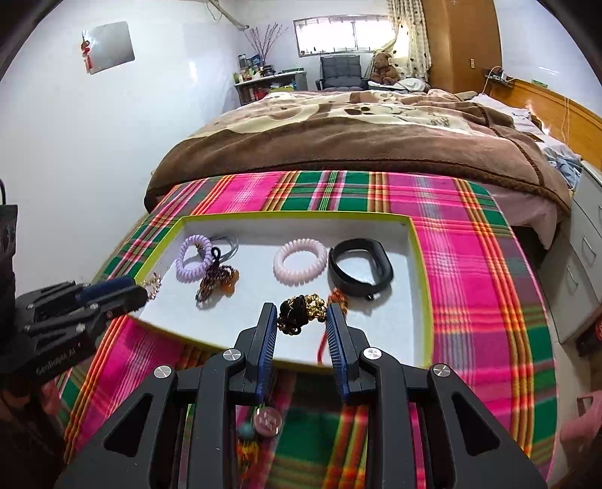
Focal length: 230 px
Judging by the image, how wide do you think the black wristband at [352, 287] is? 5.3cm
